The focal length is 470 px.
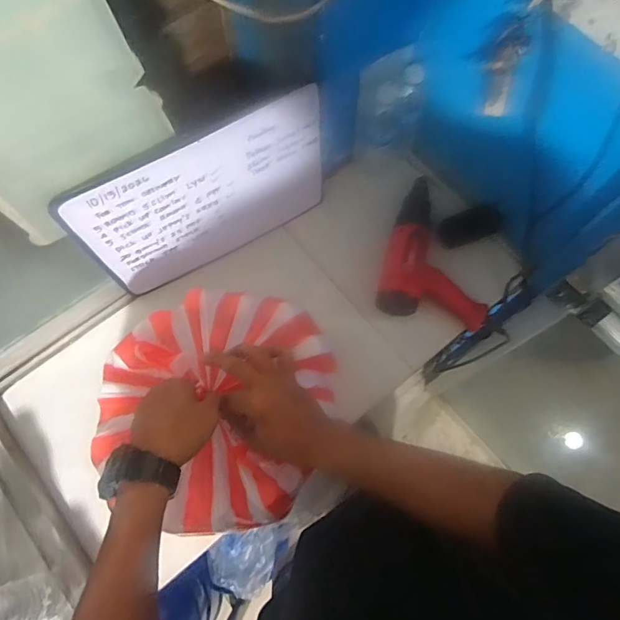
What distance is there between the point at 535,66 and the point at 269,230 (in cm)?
48.2

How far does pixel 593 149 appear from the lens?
1.965 ft

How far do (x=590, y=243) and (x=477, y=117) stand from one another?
261 millimetres

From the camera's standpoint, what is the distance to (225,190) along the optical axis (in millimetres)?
715

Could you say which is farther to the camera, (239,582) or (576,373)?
(576,373)

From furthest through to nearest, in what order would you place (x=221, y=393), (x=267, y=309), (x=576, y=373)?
1. (x=576, y=373)
2. (x=267, y=309)
3. (x=221, y=393)

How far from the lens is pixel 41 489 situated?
72.0 centimetres

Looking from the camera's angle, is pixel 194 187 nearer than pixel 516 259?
Yes

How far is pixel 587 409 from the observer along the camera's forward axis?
1.50 meters

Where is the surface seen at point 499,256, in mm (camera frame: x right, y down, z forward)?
(342, -97, 839)

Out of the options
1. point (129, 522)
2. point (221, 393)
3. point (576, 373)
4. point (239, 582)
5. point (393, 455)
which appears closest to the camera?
point (129, 522)

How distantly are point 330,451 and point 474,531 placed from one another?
0.16m

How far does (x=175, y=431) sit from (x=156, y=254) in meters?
0.39

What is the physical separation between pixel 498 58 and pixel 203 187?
0.43 metres

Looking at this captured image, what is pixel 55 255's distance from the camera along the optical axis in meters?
0.74

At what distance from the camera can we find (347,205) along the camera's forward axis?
0.88 m

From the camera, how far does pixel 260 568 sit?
102.5cm

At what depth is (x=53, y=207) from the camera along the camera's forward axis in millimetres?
577

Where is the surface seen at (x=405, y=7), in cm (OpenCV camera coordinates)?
(14.4, -45.6, 70.3)

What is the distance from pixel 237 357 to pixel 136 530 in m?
0.20

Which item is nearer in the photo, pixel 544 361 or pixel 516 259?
pixel 516 259

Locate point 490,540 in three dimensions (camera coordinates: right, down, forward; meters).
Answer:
(0.168, 0.214, 0.431)

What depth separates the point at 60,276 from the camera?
758 millimetres
